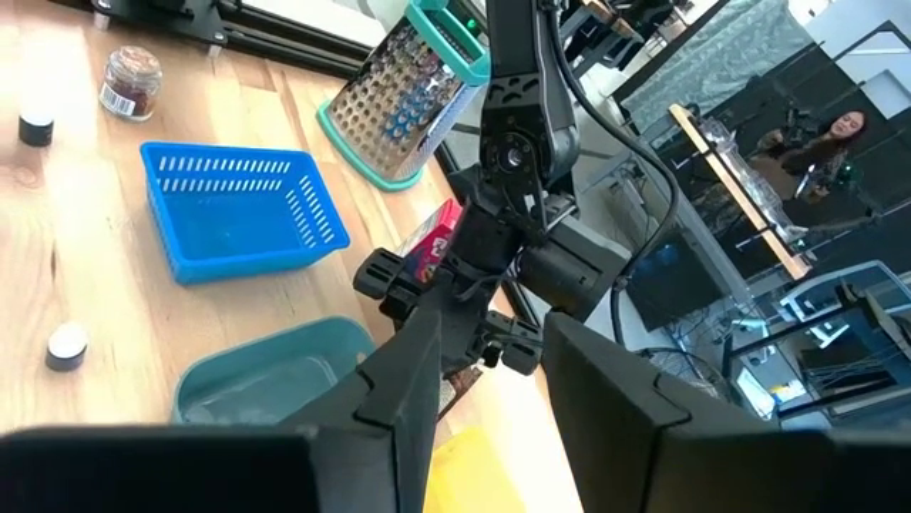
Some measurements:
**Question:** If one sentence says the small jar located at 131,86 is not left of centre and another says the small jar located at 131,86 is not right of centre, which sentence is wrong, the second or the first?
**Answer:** the first

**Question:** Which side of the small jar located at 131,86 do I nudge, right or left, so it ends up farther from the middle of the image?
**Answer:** right

